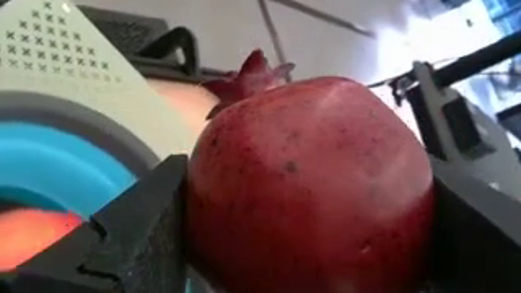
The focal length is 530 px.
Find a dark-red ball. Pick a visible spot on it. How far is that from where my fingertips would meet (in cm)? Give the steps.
Where the fingertips would meet: pixel (303, 174), depth ≈ 11.0 cm
Dark-red ball: pixel (308, 197), depth ≈ 8.3 cm
Forward = object depth - fingertip depth = 8.3 - 11.0 = -2.7 cm
Right of the fingertips ≈ -0.2 cm
Down from the fingertips ≈ -0.1 cm
Straight-line distance = √(forward² + right² + down²) = √((-2.7)² + (-0.2)² + (-0.1)²) = 2.7 cm
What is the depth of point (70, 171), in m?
0.299
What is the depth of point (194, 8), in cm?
259.8
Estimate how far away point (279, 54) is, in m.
2.981
